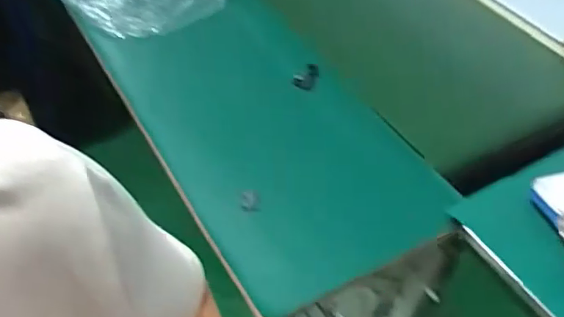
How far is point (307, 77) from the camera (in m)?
0.910
